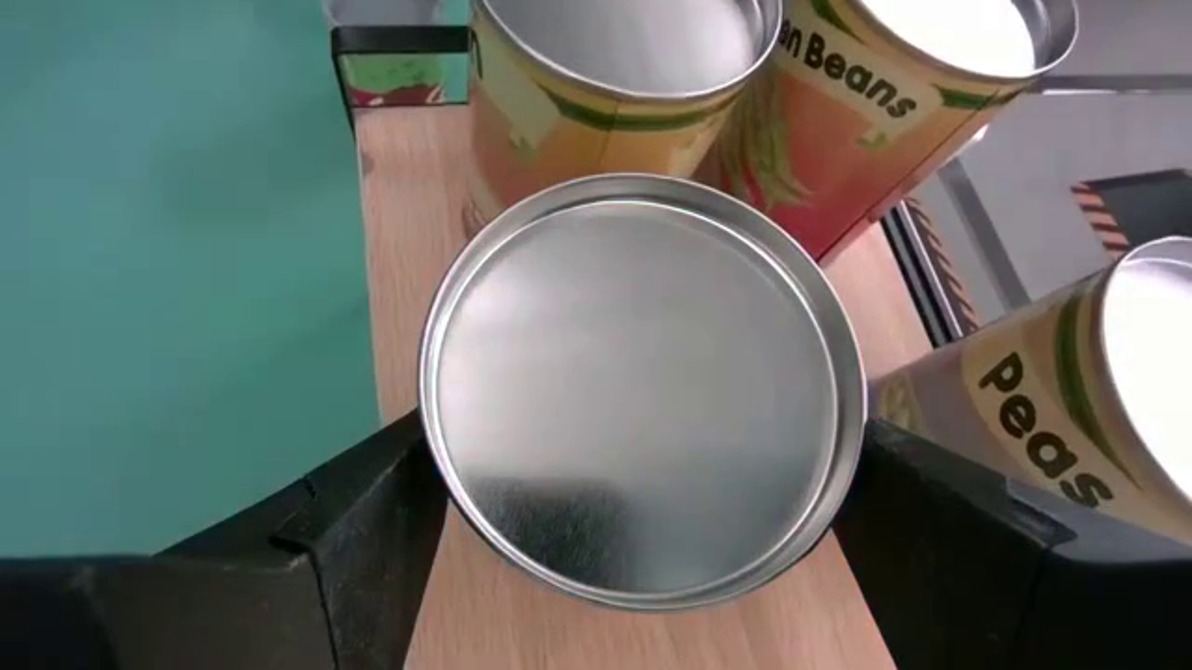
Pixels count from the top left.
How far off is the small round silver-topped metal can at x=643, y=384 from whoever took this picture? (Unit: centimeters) 9.7cm
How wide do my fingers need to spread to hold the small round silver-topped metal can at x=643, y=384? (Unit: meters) 0.068m
